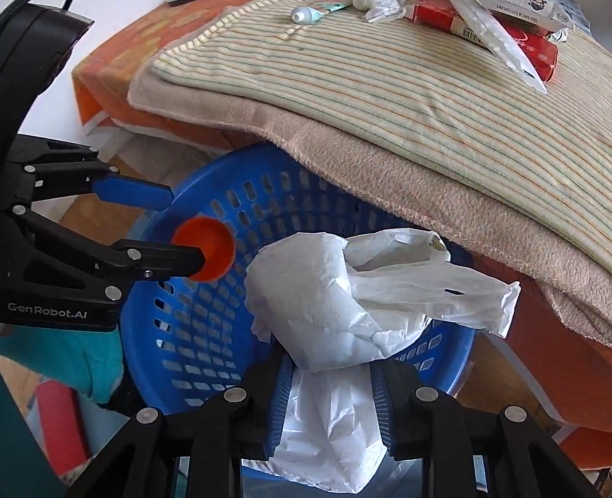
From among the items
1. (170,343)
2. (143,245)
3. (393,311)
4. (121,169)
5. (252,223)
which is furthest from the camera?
(121,169)

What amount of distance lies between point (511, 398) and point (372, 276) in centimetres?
40.5

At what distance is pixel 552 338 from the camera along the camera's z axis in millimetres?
153

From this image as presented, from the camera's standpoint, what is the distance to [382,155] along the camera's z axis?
145 mm

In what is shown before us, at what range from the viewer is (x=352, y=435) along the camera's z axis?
0.10 meters

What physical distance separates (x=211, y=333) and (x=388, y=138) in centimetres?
26.2

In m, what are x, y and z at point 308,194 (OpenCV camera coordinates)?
(0.002, -0.053, 0.288)

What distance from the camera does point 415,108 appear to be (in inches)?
6.07

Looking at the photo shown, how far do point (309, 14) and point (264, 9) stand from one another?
3.39 inches

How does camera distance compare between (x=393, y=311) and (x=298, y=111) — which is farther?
(x=298, y=111)

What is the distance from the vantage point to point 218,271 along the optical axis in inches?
7.00

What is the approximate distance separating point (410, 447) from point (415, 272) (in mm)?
58

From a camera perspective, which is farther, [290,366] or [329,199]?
[329,199]

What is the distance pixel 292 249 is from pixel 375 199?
51 mm

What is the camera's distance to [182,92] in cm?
20.7

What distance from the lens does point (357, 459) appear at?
0.10 meters

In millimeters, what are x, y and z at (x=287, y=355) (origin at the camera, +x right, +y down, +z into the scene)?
(-7, 38, 103)

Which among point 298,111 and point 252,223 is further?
point 252,223

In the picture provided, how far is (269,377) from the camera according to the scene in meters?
0.09

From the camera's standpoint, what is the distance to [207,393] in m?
0.22

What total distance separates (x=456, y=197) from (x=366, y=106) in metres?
0.08

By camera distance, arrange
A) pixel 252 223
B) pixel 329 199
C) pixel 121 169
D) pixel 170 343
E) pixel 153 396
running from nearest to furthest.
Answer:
pixel 153 396 < pixel 170 343 < pixel 329 199 < pixel 252 223 < pixel 121 169

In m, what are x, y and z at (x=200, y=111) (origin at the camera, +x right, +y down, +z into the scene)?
(-0.079, -0.101, 0.194)
